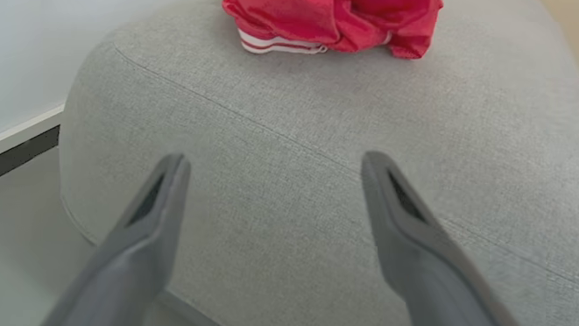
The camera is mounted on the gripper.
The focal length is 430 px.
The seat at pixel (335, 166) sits 33.8 cm from the camera.
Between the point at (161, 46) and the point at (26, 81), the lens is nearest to the point at (161, 46).
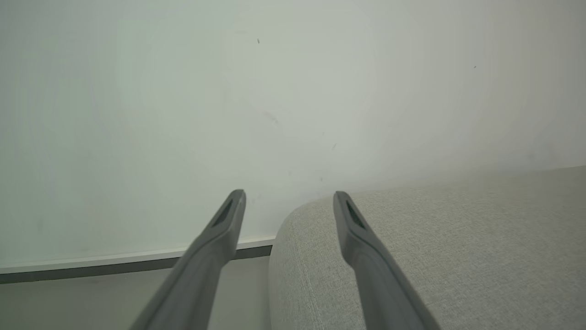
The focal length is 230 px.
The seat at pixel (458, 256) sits 23.3 cm from the camera.
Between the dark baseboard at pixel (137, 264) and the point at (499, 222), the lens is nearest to the point at (499, 222).
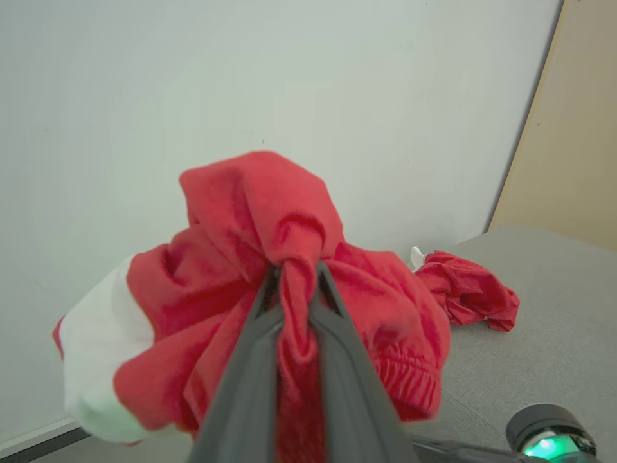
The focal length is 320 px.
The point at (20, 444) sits 50.4 cm from the camera.
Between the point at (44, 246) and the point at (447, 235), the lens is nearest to the point at (44, 246).
